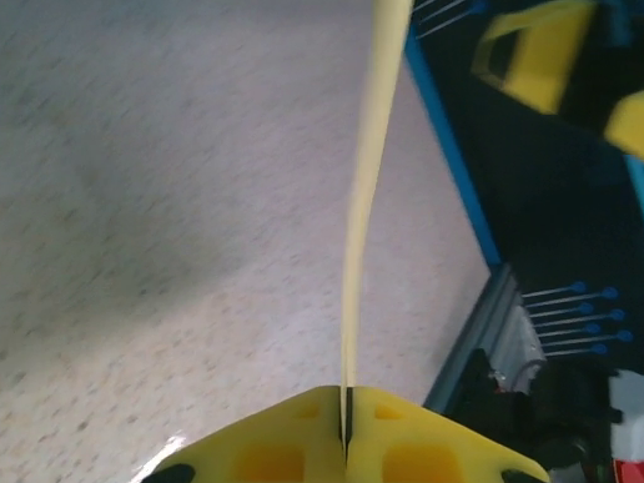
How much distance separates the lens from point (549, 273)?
72.9cm

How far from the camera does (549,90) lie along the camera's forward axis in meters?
0.246

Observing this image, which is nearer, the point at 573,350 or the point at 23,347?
the point at 23,347

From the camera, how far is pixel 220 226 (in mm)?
324

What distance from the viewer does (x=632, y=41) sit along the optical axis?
0.239 meters

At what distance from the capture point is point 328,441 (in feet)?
0.227

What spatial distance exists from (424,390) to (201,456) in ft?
1.451

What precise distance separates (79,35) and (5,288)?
0.148m

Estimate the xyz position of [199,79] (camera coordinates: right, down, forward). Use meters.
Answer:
(-0.085, -0.113, 0.339)

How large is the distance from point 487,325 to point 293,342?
14.44 inches

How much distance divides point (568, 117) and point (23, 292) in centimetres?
28.8

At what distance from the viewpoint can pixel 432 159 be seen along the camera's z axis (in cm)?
62.0

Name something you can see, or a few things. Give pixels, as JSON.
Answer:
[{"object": "sheet", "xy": [365, 185]}]

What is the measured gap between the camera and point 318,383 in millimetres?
361

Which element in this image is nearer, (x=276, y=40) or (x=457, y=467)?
(x=457, y=467)

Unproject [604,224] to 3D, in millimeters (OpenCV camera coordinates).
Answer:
(399, -25, 665)

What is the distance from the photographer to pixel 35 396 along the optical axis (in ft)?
0.721

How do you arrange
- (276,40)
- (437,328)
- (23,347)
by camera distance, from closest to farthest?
(23,347), (276,40), (437,328)
